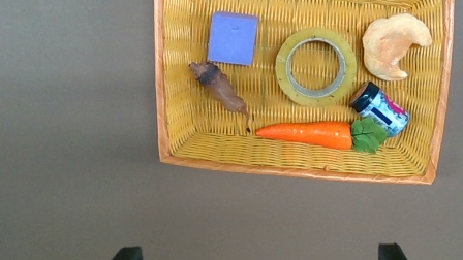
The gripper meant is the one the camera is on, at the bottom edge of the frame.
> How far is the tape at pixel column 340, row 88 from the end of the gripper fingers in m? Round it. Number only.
0.44
